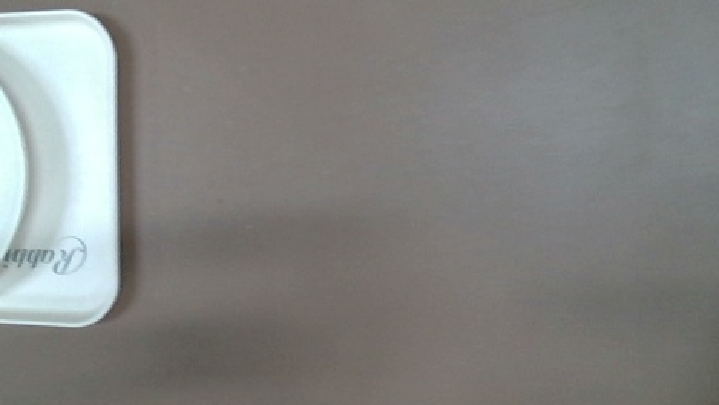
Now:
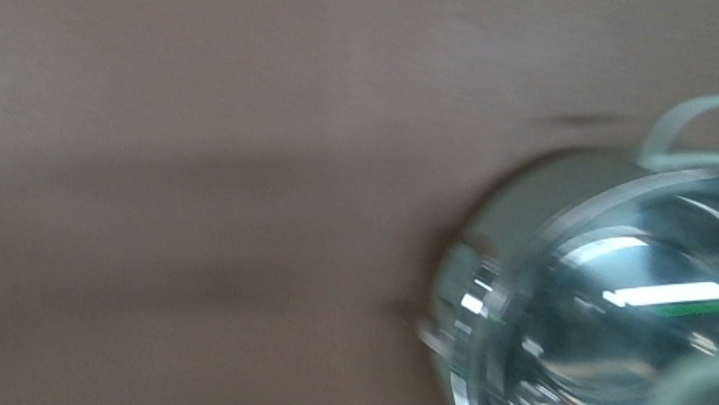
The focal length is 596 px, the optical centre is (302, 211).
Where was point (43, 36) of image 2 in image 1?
[268, 111]
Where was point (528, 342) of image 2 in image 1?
out of view
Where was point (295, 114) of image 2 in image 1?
[586, 180]
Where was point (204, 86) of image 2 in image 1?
[469, 156]
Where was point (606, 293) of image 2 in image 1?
out of view
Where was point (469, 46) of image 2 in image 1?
out of view
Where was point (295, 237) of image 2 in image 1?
[593, 330]
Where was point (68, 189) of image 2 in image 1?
[300, 289]
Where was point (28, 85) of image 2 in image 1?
[250, 169]
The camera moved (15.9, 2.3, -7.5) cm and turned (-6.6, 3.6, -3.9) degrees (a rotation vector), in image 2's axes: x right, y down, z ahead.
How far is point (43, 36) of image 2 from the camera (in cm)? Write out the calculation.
Same point in image 1: (268, 111)
Lens distortion: small
Corrected for the turn = (268, 111) rotated by (6.6, -3.6, 3.9) degrees = (238, 35)
Parallax in x = 238 − 43 = 195 px
Pixels from centre = 238 − 302 = -64 px
Depth = (focal length × move right − pixels from centre × move ahead) ÷ parallax = (596 × 15.9 − (-64) × (-7.5)) ÷ 195 = (9476.4 − 480) ÷ 195 = 8996.4 ÷ 195 = 46.1 cm
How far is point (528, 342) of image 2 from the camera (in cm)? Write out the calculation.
Same point in image 1: out of view, so can't triangulate
Depth ≈ 40.7 cm
